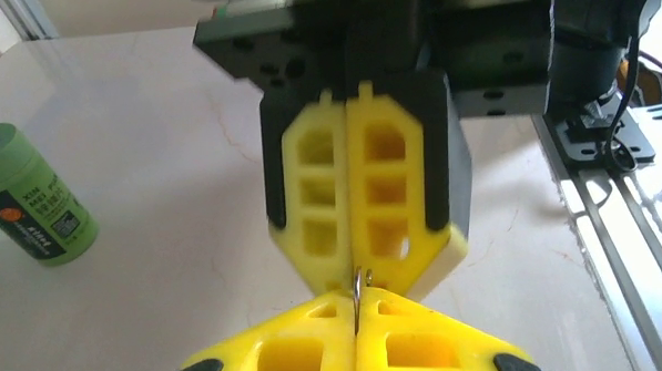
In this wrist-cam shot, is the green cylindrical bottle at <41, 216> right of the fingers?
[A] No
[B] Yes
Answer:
A
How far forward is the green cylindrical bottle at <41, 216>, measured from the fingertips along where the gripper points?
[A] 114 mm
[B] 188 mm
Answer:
B
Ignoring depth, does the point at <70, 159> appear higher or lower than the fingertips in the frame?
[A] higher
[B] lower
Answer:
A
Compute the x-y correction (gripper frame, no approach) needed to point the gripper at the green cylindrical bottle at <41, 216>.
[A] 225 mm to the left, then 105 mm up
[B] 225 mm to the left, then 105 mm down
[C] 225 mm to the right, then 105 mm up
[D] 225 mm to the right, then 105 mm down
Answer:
B
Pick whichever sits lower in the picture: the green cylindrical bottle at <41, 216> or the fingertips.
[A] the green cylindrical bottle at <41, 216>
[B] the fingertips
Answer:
B
